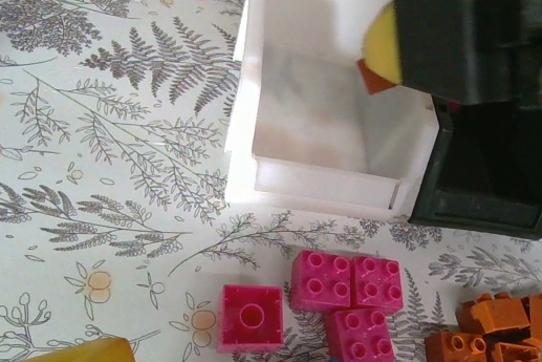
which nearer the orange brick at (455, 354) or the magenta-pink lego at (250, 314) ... The magenta-pink lego
